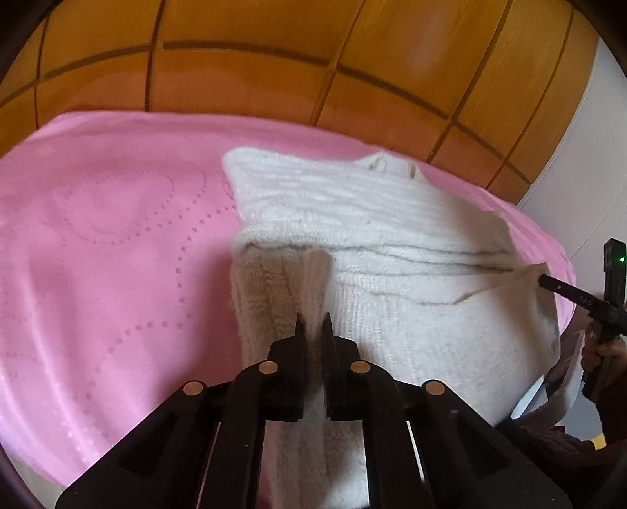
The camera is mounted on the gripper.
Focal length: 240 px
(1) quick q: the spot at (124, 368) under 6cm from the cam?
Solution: Nope
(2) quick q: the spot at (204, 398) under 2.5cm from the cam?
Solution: Nope
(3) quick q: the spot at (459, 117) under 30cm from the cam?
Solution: Nope
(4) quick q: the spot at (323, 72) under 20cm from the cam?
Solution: Nope
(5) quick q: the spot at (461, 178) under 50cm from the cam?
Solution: Nope
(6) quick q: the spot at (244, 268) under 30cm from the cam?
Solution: Yep
